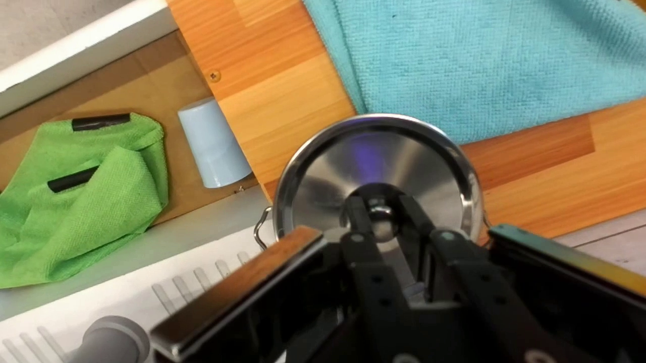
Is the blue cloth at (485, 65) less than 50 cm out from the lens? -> yes
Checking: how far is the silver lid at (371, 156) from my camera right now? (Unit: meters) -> Roughly 0.173 m.
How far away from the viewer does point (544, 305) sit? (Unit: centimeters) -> Close to 10.9 cm.
